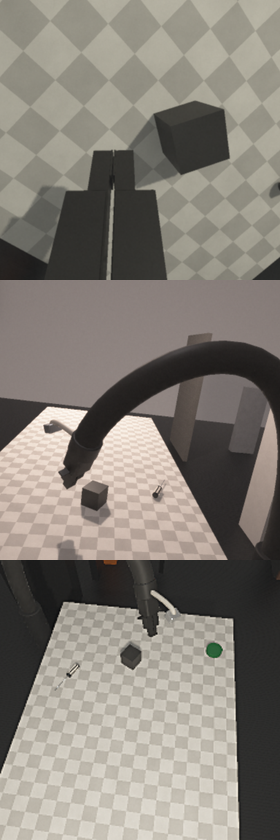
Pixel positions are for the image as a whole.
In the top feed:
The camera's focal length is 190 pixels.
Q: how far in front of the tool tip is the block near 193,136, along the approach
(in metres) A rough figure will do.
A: 0.04
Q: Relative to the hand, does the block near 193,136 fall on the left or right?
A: right
